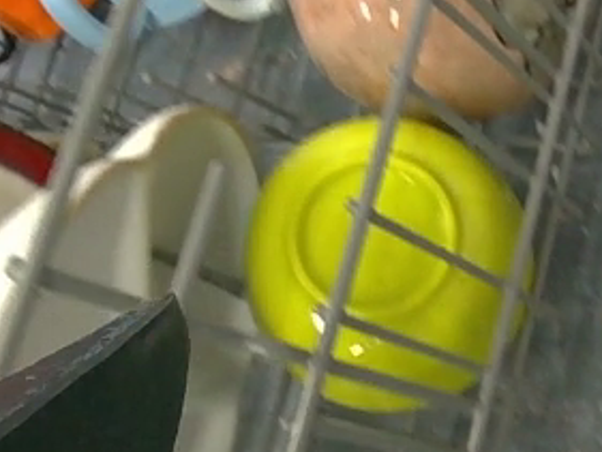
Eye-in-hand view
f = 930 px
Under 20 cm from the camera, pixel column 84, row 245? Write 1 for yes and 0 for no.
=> 0
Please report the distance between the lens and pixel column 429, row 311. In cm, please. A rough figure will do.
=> 30 cm.
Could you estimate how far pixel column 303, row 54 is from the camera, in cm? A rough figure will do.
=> 54 cm.
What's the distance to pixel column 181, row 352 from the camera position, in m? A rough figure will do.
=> 0.15 m.
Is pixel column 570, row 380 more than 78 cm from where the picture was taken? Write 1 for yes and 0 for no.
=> 0
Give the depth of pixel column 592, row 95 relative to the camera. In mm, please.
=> 398 mm.
